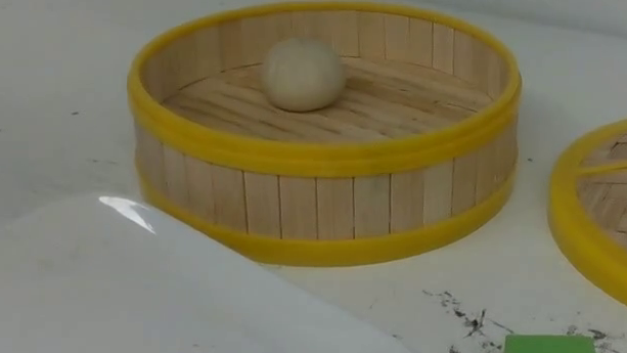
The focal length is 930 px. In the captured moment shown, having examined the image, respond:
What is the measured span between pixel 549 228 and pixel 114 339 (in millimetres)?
229

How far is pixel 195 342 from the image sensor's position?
1.366ft

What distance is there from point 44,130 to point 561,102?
0.342 meters

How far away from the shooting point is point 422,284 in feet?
1.487

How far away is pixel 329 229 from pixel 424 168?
0.183 feet

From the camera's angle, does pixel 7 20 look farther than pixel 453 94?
Yes

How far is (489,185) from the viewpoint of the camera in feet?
1.608

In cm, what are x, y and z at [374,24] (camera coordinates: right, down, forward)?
(4.1, -10.2, 62.0)

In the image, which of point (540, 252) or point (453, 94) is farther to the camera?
point (453, 94)

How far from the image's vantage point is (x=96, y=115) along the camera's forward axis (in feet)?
2.063

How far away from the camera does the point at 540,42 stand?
73.8 cm

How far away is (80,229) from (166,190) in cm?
4.6

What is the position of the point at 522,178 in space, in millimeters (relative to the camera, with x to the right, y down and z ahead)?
(124, 1, 542)

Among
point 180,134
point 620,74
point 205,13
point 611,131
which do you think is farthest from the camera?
point 205,13

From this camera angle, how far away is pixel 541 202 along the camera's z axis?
51.7 cm

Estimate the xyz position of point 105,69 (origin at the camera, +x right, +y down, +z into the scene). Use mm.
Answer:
(-148, -77, 697)

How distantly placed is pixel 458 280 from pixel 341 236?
0.062 metres

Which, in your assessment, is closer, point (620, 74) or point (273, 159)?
point (273, 159)

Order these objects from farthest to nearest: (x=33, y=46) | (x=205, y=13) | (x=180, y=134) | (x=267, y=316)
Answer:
1. (x=205, y=13)
2. (x=33, y=46)
3. (x=180, y=134)
4. (x=267, y=316)

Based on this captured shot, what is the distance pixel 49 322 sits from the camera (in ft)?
1.427

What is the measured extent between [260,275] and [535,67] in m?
0.351

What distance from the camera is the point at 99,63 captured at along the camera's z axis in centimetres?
70.9

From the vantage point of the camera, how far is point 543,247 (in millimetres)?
476
